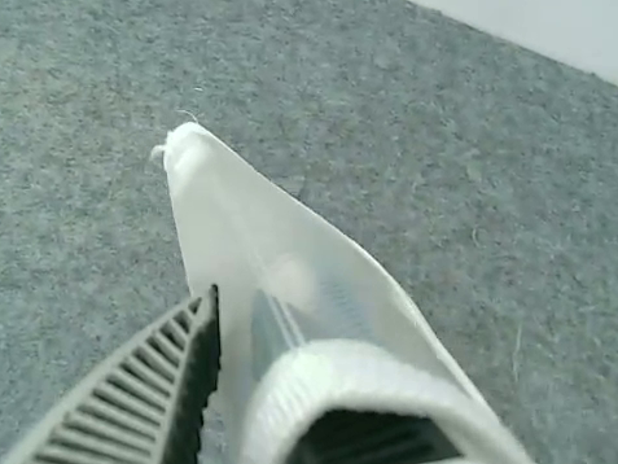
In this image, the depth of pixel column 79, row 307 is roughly 25.6 centimeters.
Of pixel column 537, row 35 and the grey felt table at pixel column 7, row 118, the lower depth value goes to the grey felt table at pixel column 7, row 118.
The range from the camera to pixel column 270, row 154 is 31.9 centimeters.
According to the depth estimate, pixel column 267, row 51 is 35.4 centimeters from the camera.
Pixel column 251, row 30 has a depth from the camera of 36.0 centimeters.
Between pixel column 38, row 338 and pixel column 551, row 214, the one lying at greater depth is pixel column 551, row 214.
